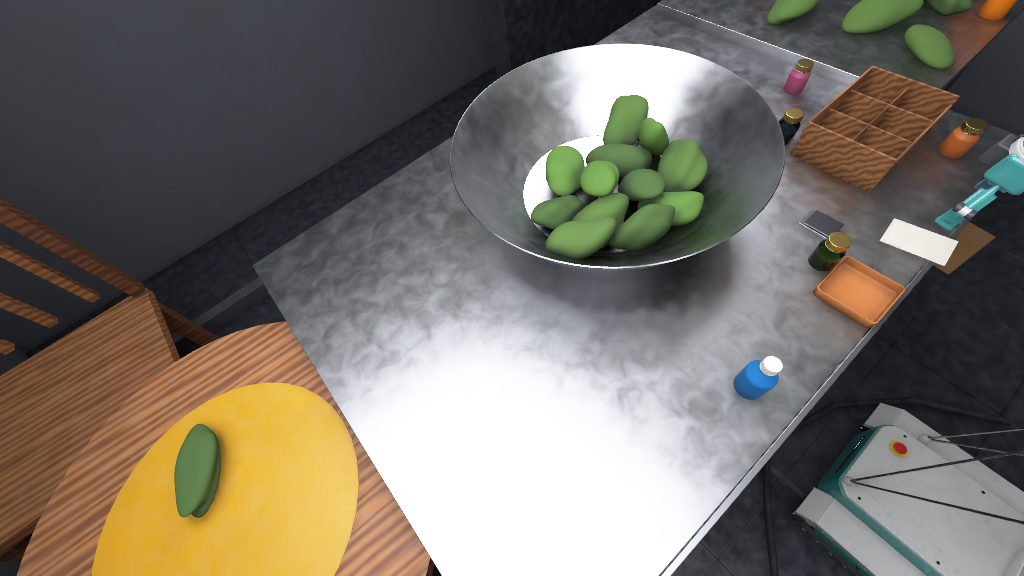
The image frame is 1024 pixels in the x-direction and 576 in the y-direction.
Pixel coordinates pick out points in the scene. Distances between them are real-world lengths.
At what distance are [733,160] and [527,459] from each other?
2.945 feet

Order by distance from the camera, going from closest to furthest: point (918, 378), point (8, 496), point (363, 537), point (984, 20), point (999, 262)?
point (363, 537), point (8, 496), point (984, 20), point (918, 378), point (999, 262)

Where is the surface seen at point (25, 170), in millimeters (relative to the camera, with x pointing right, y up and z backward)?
(-2005, 484, -1725)

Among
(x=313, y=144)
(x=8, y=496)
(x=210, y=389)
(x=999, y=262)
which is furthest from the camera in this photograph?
(x=313, y=144)

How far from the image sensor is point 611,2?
2324 mm

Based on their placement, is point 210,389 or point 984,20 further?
point 984,20

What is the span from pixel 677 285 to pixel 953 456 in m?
1.11

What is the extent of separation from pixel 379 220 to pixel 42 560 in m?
1.09

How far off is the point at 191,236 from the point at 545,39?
2197 mm

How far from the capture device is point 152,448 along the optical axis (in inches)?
40.79

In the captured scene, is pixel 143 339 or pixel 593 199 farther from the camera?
pixel 143 339

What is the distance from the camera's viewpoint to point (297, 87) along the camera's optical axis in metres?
2.20

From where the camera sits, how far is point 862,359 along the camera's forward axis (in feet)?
5.29

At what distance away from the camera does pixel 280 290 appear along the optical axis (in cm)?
117.1

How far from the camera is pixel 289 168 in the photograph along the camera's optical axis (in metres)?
2.44

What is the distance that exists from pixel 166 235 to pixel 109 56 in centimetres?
87.8

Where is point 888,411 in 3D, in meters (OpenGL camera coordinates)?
(1.251, -0.410, -1.390)

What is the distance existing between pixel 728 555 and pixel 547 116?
4.981ft

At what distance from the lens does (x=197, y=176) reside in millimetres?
2150

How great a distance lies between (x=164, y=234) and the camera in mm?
2217

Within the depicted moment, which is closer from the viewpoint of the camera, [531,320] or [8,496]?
[531,320]

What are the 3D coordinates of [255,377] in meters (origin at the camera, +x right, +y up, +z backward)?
(-0.678, -0.237, -1.106)

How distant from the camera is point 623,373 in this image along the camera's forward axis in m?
0.93
